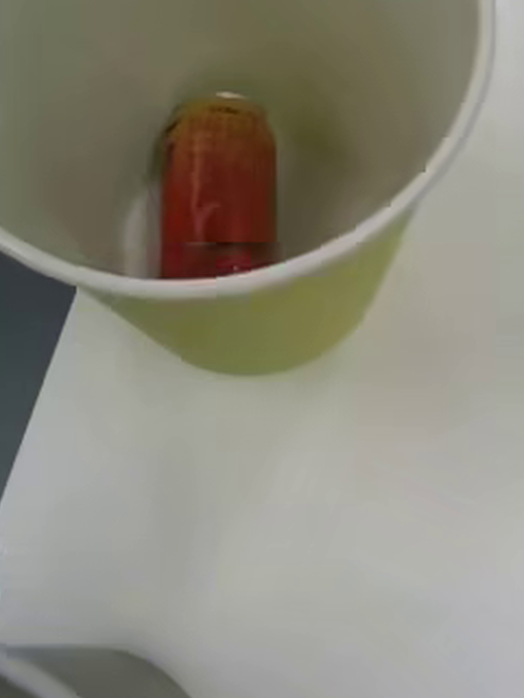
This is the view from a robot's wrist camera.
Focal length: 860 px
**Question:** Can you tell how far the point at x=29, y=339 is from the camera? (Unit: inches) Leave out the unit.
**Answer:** 51.7

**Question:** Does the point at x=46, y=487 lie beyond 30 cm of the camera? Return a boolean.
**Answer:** True

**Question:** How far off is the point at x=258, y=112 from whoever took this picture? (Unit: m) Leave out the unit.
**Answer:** 0.483

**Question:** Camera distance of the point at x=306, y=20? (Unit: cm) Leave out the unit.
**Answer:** 42.1

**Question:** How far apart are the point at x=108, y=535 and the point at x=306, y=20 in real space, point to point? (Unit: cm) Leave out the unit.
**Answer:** 29.3

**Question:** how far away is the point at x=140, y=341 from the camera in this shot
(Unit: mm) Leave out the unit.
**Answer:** 512

